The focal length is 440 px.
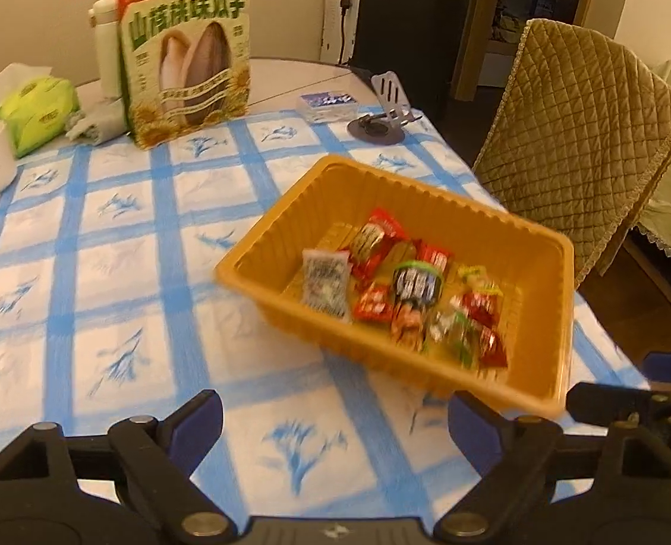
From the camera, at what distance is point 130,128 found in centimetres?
55.5

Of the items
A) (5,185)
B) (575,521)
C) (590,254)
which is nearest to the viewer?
(575,521)

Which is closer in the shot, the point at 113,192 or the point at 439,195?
the point at 439,195

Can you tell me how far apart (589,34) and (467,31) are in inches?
79.76

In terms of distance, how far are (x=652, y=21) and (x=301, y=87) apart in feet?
5.786

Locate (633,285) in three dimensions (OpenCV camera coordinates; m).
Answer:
(1.292, 0.045, 1.615)

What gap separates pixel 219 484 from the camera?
0.888 feet

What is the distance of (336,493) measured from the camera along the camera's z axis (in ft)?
0.903

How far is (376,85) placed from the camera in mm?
573

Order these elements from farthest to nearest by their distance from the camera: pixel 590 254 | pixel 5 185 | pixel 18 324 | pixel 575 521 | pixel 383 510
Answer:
pixel 590 254 → pixel 5 185 → pixel 18 324 → pixel 383 510 → pixel 575 521

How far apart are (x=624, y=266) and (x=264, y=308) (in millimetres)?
1915

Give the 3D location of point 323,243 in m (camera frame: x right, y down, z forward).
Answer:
(-0.013, -0.030, 0.451)

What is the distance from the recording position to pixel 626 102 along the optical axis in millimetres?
660

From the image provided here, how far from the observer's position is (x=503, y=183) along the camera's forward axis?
0.985m

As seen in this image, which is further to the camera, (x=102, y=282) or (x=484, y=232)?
(x=484, y=232)

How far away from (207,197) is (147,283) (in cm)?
14.1

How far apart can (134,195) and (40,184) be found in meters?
0.160

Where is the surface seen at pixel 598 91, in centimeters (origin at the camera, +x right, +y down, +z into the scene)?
(51.4, -36.0, 71.0)

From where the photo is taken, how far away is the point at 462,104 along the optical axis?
8.989 ft

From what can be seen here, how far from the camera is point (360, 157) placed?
58.4cm

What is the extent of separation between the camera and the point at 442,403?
33.3 centimetres

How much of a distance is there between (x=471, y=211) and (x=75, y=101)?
2.023 feet
